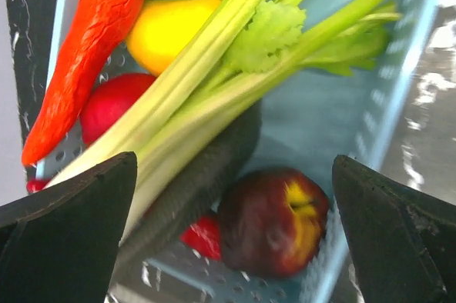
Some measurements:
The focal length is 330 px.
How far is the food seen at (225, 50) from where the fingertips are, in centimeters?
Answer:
7.0cm
